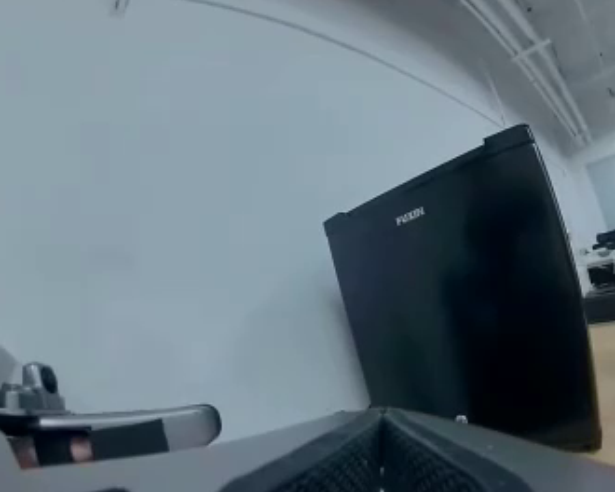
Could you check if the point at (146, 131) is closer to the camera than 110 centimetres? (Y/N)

Y

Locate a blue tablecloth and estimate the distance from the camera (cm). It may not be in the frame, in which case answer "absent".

absent

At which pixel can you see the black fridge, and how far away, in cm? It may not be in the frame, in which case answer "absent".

(472, 302), 35.2 centimetres

